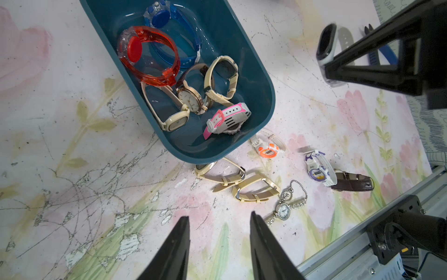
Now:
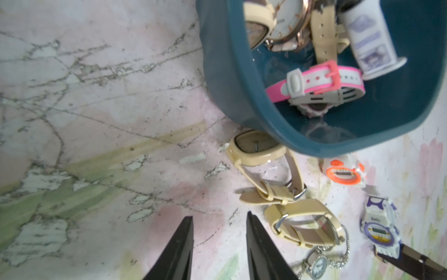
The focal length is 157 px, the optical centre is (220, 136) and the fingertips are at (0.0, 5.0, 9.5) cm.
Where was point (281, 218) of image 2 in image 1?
[237, 191]
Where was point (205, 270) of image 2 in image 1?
[210, 237]
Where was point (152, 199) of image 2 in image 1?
[168, 210]
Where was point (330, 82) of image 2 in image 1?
[221, 118]
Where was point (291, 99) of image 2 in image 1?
[214, 132]
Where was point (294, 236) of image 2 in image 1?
[252, 198]
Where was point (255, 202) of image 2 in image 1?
[220, 190]
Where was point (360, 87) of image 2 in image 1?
[242, 110]
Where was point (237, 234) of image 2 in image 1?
[221, 211]
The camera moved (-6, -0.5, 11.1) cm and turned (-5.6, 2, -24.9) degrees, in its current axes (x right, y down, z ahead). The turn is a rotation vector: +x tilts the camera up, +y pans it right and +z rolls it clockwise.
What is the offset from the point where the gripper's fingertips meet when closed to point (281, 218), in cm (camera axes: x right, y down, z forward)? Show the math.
Match in image 1: (237, 191)
Lens distortion: small
Without the rotation = (237, 191) rotated by (5.6, -2, 24.9) degrees = (210, 176)
Parallax in x = 210 − 281 = -71 px
Pixels from centre = 210 − 220 = -10 px
Depth = (focal length × move right − pixels from centre × move ahead) / parallax = (157 × (-6) − (-10) × 11.1) / (-71) = (-942 − (-111)) / (-71) = -831 / (-71) = 11.7 cm
Right of the camera ≈ 4.6 cm
Down from the camera ≈ 5.7 cm
Offset = (right, down, depth) − fingertips = (4.6, 5.7, 11.7) − (0.0, 5.0, 9.5) = (4.6, 0.7, 2.2) cm
Between the fingers? no
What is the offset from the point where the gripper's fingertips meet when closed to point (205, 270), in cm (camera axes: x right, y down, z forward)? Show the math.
Match in image 1: (210, 237)
Lens distortion: small
Without the rotation = (210, 237) rotated by (5.6, -2, 24.9) degrees = (169, 204)
Parallax in y = 204 − 270 = -66 px
Pixels from centre = 204 − 136 = 68 px
Depth = (focal length × move down − pixels from centre × move ahead) / parallax = (157 × (-0.5) − 68 × 11.1) / (-66) = (-78.5 − 754.8) / (-66) = -833.3 / (-66) = 12.6 cm
Right of the camera ≈ -1.2 cm
Down from the camera ≈ 10.1 cm
Offset = (right, down, depth) − fingertips = (-1.2, 10.1, 12.6) − (0.0, 5.0, 9.5) = (-1.2, 5.1, 3.1) cm
Between the fingers? no
